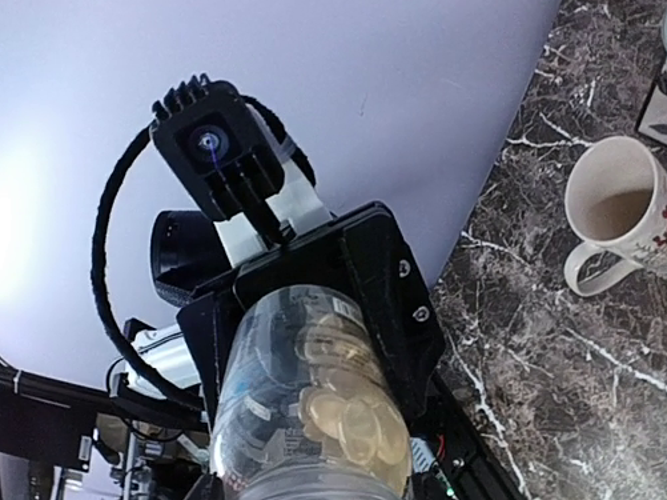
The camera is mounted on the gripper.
Query: Assuming the axes x right, y down, z forward, what is the location of the jar in centimetres relative to the camera?
Result: (-0.1, 3.6, 8.7)
Query: Using a camera-centered coordinate system with x right, y down, z forward, where is the mug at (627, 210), in centimetres?
Result: (28.2, -4.8, 34.4)
